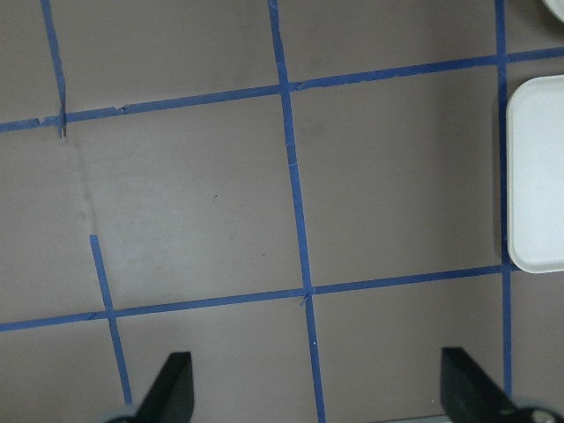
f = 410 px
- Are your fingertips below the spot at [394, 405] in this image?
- No.
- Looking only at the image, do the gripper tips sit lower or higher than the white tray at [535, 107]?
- Lower.
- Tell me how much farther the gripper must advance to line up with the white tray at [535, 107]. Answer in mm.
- 313 mm.
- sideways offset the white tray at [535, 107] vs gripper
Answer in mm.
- Right 267 mm.
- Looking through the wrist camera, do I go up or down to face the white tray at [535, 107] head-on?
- Up.
